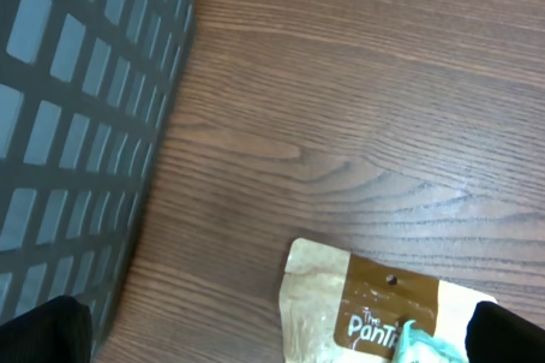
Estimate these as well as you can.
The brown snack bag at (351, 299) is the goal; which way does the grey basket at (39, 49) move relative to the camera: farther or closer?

farther

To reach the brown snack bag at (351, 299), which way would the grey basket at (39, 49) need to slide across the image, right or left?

right

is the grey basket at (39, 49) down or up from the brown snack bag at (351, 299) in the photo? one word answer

up

